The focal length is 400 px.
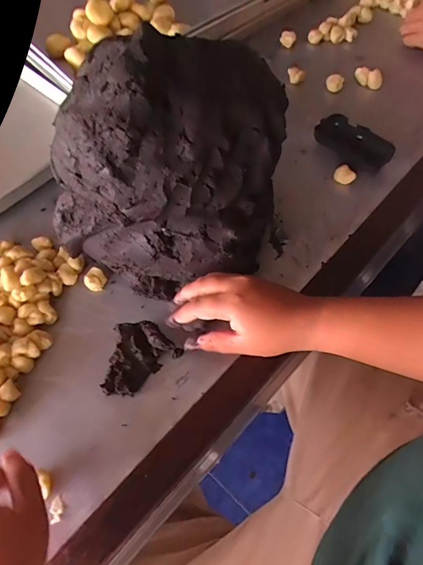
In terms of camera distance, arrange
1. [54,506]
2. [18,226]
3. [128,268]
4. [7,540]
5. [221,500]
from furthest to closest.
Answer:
[221,500] > [18,226] > [128,268] > [54,506] > [7,540]

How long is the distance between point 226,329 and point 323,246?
7.03 inches

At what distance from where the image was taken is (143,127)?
33.4 cm

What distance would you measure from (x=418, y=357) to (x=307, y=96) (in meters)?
0.48

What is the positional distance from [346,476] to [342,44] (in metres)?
0.70

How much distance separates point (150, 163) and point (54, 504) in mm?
325

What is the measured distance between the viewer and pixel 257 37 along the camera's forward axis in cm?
69.8

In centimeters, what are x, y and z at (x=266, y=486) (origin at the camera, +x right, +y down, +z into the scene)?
(13.4, 50.0, 97.5)

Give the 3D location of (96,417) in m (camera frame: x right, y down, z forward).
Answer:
(-0.119, 0.139, 0.411)

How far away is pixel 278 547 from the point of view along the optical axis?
417 mm

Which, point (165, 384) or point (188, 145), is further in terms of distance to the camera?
point (165, 384)

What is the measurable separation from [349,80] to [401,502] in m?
0.61

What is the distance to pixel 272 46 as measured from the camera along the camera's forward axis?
0.71m

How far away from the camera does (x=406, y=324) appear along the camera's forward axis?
1.187ft

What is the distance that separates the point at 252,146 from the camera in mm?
383

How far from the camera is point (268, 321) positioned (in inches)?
15.01

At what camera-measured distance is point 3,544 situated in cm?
28.7

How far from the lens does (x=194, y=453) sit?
0.40 metres

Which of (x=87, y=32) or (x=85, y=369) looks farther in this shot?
(x=87, y=32)

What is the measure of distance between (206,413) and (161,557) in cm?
20.5

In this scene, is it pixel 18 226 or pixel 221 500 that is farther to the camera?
pixel 221 500

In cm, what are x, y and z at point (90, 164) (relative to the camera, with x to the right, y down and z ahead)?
(-10.5, -10.2, 34.4)

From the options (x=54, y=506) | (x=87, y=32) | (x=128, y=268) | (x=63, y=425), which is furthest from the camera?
(x=87, y=32)
